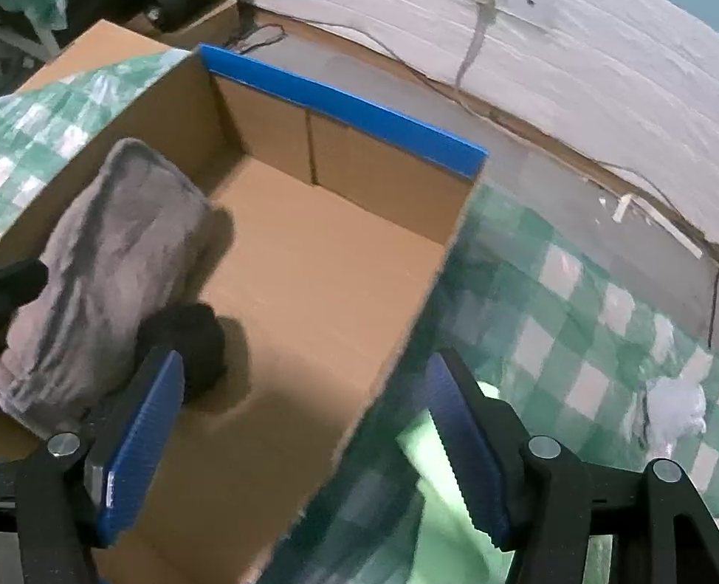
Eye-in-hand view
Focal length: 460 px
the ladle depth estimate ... not visible
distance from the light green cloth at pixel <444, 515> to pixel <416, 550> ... 0.028 m
